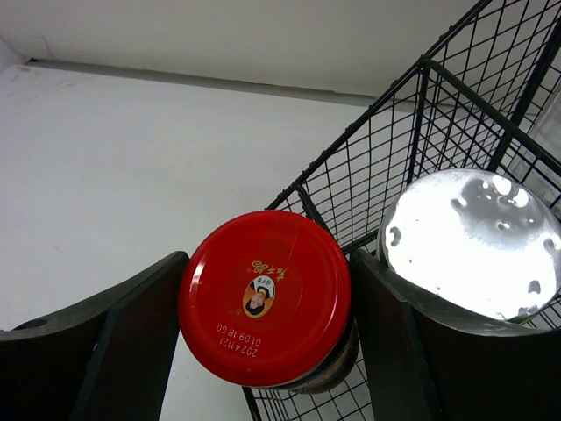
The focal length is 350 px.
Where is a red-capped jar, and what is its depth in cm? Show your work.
Position in the image: (266, 319)
Edge pixels: (268, 210), (268, 387)
Size in the image = 387 − 210 = 177 px
Physical size ≈ 6.1 cm
Distance from the camera = focal length × physical size / size in the image = 350 × 6.1 / 177 = 12.1 cm
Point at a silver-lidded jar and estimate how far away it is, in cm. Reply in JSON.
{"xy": [466, 234], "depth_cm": 11.3}
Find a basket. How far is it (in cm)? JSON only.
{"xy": [503, 83], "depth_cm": 34.0}
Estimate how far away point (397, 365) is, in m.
0.088
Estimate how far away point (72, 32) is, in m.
0.537
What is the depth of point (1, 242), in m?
0.430
